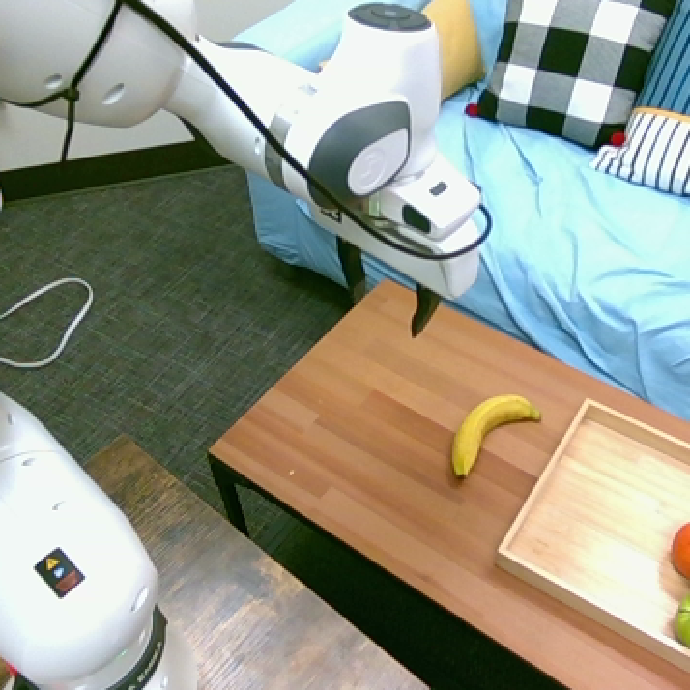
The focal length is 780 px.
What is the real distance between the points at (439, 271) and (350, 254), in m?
0.140
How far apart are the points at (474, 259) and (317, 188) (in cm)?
20.6
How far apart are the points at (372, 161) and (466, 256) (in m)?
0.167
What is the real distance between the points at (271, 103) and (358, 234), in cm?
22.6
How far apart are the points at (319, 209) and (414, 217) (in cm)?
16.0
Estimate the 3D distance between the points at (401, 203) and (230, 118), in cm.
17.2
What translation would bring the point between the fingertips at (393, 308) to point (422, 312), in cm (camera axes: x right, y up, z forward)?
3.0, -0.6, -5.6
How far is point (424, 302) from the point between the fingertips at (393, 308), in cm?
7.6
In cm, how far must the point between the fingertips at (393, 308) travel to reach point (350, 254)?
8.1
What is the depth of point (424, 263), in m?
0.776
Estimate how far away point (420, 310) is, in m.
0.840
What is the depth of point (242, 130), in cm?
64.0
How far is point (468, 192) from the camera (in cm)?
72.5
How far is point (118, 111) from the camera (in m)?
0.420
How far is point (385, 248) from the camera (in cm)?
80.5
